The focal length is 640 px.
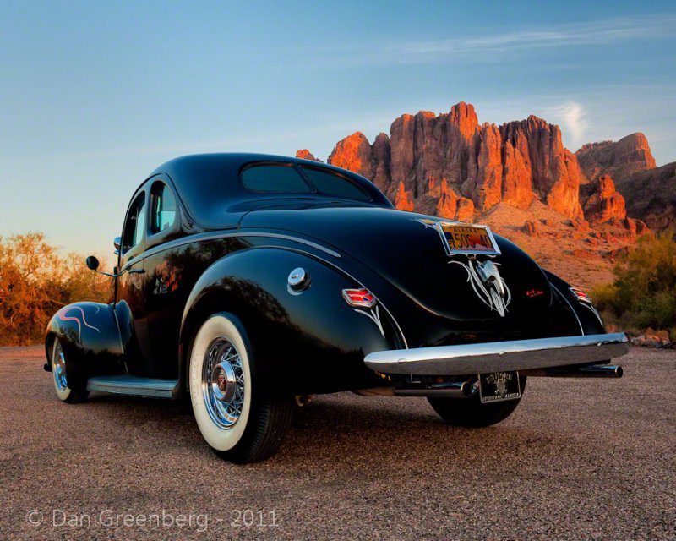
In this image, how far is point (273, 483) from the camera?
3150mm

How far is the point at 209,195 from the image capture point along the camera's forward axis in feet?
14.5

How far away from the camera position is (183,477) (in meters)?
3.28

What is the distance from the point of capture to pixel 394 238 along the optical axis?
3479 millimetres

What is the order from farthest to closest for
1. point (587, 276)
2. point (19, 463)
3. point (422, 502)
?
point (587, 276) → point (19, 463) → point (422, 502)

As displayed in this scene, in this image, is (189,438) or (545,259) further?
(545,259)

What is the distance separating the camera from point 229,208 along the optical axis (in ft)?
13.8

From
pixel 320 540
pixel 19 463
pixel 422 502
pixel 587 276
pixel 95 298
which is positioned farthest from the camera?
pixel 587 276

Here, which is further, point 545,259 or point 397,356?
point 545,259

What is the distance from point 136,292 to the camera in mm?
4965

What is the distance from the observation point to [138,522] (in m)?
2.61

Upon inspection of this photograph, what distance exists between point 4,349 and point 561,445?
47.4 ft

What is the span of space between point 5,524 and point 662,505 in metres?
2.76

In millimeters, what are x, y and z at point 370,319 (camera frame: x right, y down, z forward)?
(154, 234, 3023)

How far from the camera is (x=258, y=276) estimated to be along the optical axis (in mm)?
3410

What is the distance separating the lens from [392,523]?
254 centimetres

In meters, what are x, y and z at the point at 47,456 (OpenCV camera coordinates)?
(-1.72, 1.10, 3.80)

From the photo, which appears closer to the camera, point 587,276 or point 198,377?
point 198,377

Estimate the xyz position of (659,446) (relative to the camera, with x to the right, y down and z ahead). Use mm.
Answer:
(1973, 1081, 3922)

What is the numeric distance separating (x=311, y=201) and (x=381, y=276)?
4.47 feet

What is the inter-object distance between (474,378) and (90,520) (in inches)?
73.8

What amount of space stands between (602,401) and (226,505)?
4.19 metres

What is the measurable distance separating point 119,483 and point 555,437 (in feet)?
8.94
